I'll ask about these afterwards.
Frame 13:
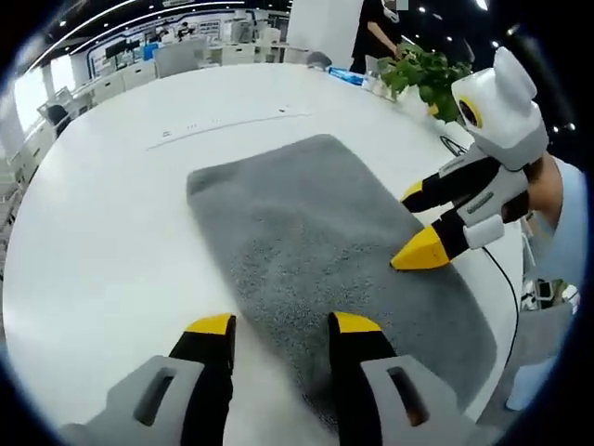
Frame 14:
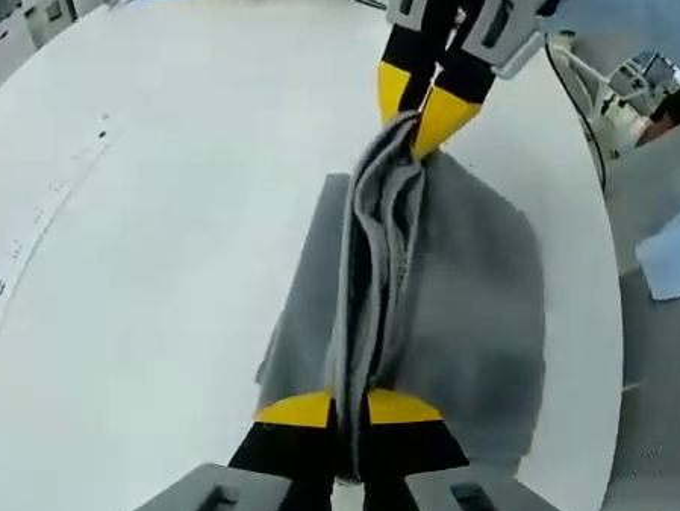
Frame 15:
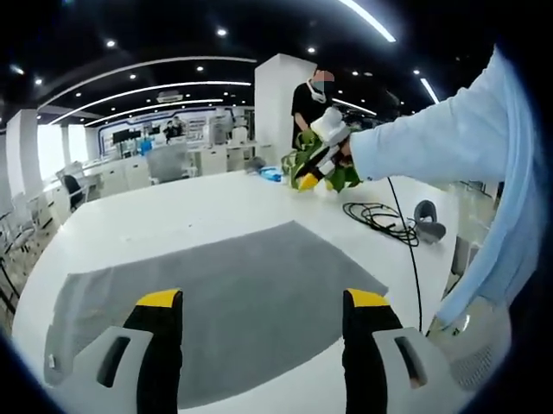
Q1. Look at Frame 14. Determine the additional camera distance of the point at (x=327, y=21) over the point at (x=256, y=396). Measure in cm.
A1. Along the optical axis, the point at (x=327, y=21) is offset behind the point at (x=256, y=396) by 23.2 cm.

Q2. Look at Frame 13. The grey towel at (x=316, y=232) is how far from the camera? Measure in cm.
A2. The camera is separated from the grey towel at (x=316, y=232) by 14.3 cm.

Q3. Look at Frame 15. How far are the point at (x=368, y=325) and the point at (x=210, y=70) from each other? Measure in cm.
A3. The estimated distance from the point at (x=210, y=70) to the point at (x=368, y=325) is 509.8 cm.

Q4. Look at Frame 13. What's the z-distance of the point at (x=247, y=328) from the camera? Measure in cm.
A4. The picture puts the point at (x=247, y=328) at a depth of 11.4 cm.

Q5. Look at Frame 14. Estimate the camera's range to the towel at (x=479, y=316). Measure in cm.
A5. Relative to the camera, the towel at (x=479, y=316) sits at a depth of 20.0 cm.

